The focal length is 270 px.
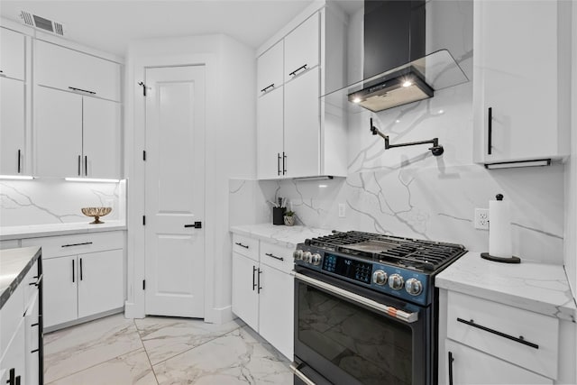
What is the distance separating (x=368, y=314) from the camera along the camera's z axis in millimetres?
1305

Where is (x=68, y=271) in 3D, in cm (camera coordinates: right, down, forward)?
(-196, 71, 245)

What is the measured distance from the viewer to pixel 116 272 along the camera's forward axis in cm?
272

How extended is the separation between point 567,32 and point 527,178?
0.66m

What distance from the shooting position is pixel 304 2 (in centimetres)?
214

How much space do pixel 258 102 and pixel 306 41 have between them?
32.7 inches

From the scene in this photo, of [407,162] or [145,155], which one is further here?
[145,155]

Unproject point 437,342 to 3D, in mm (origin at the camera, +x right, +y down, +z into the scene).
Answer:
(605, 607, 1114)

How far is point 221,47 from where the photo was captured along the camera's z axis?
2.62m

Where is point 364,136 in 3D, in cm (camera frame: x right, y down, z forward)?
(59, -44, 215)

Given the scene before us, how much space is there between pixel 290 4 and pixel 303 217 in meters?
1.81

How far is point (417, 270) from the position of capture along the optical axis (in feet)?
3.72

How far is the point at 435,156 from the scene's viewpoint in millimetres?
1745

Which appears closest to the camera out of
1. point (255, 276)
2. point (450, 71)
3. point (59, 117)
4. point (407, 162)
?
point (450, 71)

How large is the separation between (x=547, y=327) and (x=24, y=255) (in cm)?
221

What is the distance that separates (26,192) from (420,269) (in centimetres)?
352

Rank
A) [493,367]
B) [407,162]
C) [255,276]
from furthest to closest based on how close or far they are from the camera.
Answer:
[255,276] > [407,162] > [493,367]

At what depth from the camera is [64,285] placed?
243cm

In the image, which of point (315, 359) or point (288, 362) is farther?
point (288, 362)

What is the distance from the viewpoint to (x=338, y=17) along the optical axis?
7.04ft

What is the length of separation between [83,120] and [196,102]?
47.7 inches

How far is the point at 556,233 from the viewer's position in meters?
1.33
